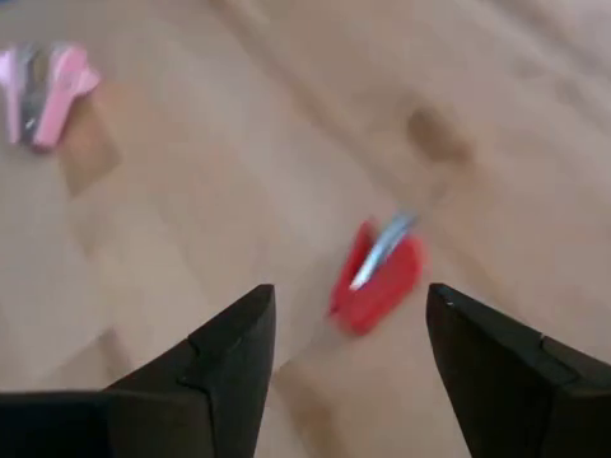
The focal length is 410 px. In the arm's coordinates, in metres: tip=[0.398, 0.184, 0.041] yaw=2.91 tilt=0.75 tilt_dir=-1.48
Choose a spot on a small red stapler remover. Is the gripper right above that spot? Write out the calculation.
Small red stapler remover: at (377, 272)
Where the gripper would land: (375, 317)
Error right in the image ≈ 0.002 m
Error up in the image ≈ 0.015 m
Image right, in the arm's axes = (cos(yaw), sin(yaw)) = (cos(2.91), sin(2.91)) = (-0.973, 0.230)
Image up, in the arm's axes = (-sin(yaw), cos(yaw)) = (-0.230, -0.973)
Move = error right · image right + error up · image up = 0.002 · (-0.973, 0.230) + 0.015 · (-0.230, -0.973) = (-0.005, -0.014) m
Goal = tip + move = (0.398, 0.184) + (-0.005, -0.014) = (0.393, 0.170) m
Length of the move = √((-0.005)² + (-0.014)²) = 0.015 m
Lined up (within 0.02 m)? 0.015 < 0.02, so yes
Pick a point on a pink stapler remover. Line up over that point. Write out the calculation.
Pink stapler remover: at (35, 73)
Where the gripper would land: (375, 317)
Error right in the image ≈ -0.164 m
Error up in the image ≈ 0.124 m
Image right, in the arm's axes = (cos(yaw), sin(yaw)) = (cos(2.91), sin(2.91)) = (-0.973, 0.230)
Image up, in the arm's axes = (-sin(yaw), cos(yaw)) = (-0.230, -0.973)
Move = error right · image right + error up · image up = -0.164 · (-0.973, 0.230) + 0.124 · (-0.230, -0.973) = (0.131, -0.158) m
Goal = tip + move = (0.398, 0.184) + (0.131, -0.158) = (0.529, 0.026) m
Length of the move = √(0.131² + (-0.158)²) = 0.205 m
Lined up before moving (within 0.02 m)? 0.205 ≥ 0.02, so no
